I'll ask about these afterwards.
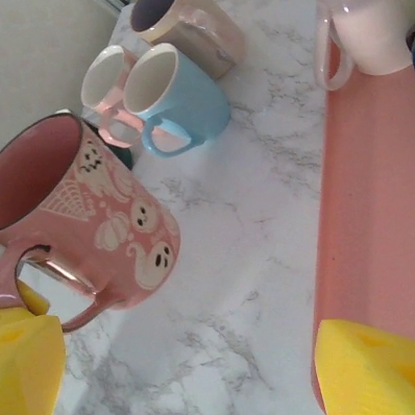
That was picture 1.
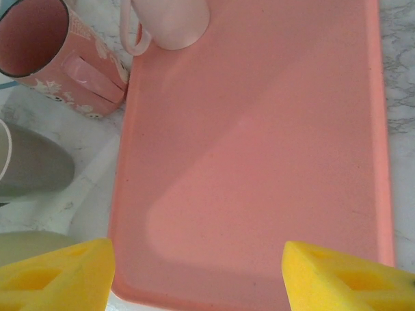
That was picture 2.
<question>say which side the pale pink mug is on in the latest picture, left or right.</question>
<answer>left</answer>
